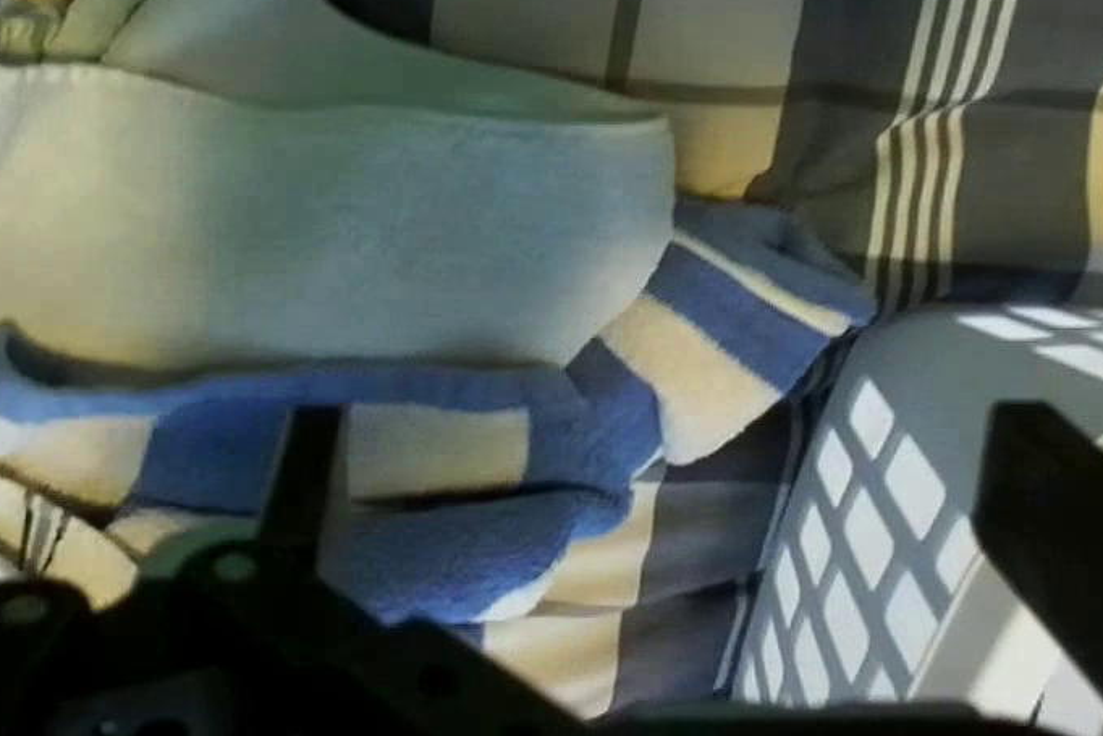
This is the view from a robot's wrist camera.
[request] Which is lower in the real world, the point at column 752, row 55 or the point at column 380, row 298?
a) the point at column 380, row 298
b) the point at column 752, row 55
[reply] b
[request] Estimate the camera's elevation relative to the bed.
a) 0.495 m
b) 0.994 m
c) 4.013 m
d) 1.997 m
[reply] a
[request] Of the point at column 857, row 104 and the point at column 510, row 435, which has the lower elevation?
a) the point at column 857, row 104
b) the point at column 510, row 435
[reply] a
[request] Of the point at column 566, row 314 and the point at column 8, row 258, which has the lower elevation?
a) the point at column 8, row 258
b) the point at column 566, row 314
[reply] b
